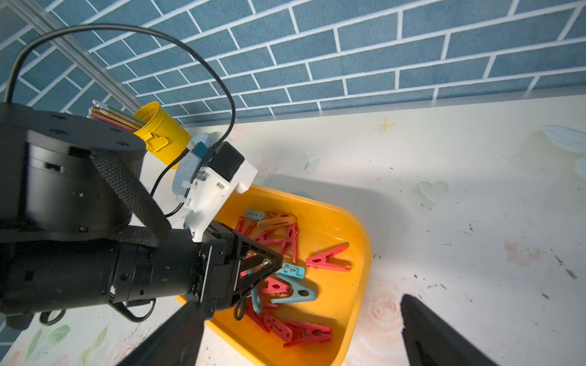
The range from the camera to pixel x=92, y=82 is 22 inches.
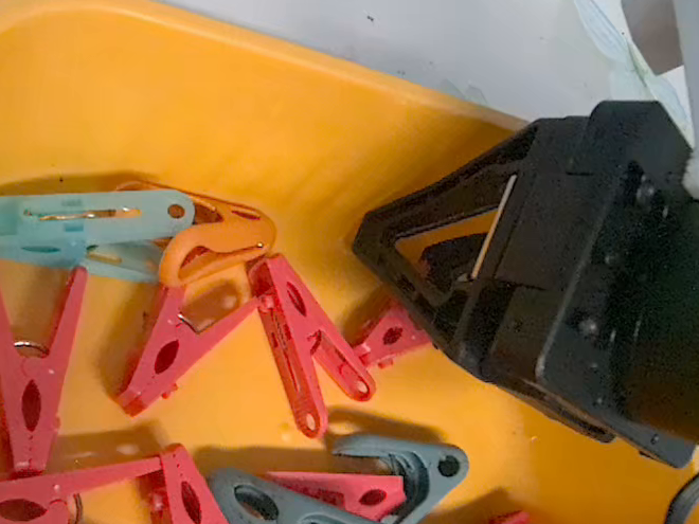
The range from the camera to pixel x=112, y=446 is 7 inches.
